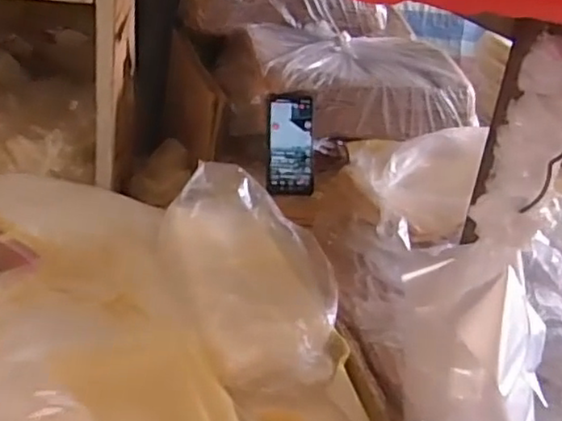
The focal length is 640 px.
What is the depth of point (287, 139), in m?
1.006
